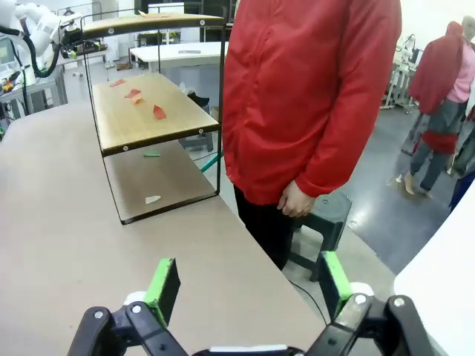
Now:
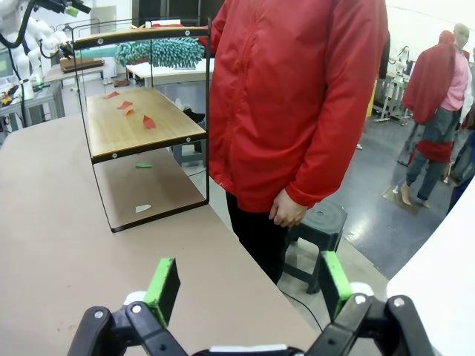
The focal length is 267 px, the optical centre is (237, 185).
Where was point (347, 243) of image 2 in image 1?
[351, 231]
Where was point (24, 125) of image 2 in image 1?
[26, 112]
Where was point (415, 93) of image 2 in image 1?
[422, 83]
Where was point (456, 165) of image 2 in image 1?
[460, 156]
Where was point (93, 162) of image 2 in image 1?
[104, 155]
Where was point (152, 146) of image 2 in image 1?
[164, 138]
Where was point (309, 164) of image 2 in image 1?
[320, 156]
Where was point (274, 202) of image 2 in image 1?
[283, 193]
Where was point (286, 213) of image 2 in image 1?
[295, 204]
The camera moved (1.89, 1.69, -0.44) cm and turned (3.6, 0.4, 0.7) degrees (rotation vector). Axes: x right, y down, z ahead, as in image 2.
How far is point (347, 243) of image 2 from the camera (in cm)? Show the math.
In image 1: (351, 231)
Lens distortion: too large to triangulate
Depth by eye ≈ 171.0 cm
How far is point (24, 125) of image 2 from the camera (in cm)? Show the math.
In image 1: (26, 112)
Lens distortion: too large to triangulate
Depth by eye ≈ 177.5 cm
